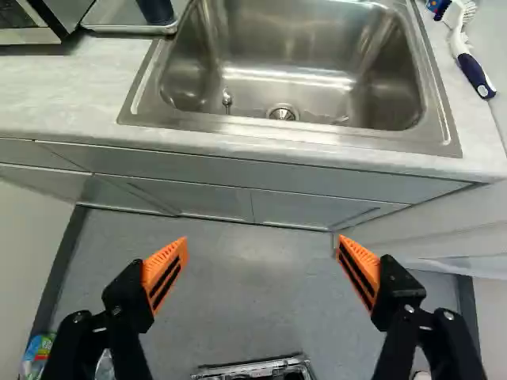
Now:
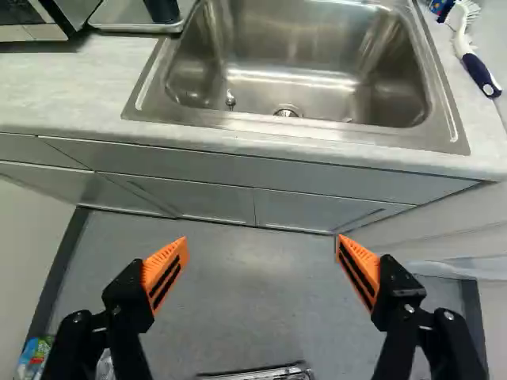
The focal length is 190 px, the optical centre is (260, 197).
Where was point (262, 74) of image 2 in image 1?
[258, 73]
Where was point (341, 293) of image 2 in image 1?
[338, 288]
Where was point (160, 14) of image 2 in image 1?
[154, 15]
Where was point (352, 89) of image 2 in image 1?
[349, 87]
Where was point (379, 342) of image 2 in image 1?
[375, 335]
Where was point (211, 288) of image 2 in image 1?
[211, 284]
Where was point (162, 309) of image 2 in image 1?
[162, 308]
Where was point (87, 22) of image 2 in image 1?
[80, 24]
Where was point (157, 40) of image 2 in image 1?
[151, 42]
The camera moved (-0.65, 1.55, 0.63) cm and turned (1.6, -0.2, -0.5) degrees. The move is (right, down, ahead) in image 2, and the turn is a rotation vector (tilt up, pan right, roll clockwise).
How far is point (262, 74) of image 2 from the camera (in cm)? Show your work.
Same point in image 1: (258, 73)
Lens distortion: small
With the camera's turn undone = (258, 73) rotated by (-1.6, 0.2, 0.5) degrees = (260, 80)
Shift in y = 80 - 74 = 6 px, too small to triangulate
Depth by eye ≈ 63.9 cm
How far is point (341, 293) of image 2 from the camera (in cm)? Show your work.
Same point in image 1: (338, 288)
Lens distortion: small
With the camera's turn undone = (338, 288) rotated by (-1.6, 0.2, 0.5) degrees = (339, 295)
Shift in x = 339 - 341 = -2 px, too small to triangulate
Depth by eye ≈ 100.5 cm
